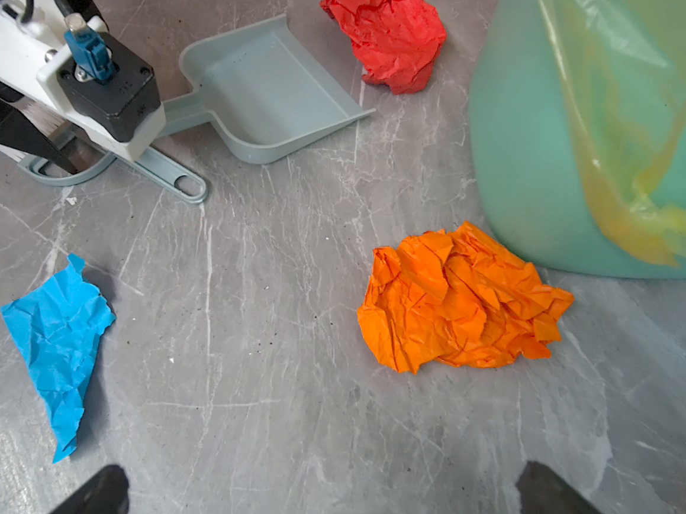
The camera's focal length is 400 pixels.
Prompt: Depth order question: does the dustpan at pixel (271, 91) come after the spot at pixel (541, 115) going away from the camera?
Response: Yes.

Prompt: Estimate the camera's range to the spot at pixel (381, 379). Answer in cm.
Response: About 24.1 cm.

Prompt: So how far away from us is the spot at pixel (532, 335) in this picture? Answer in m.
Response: About 0.248 m.

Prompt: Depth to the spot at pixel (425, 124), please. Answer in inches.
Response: About 12.9 in.

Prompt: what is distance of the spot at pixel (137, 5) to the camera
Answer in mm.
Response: About 361 mm.

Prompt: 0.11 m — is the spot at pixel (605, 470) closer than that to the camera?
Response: No.

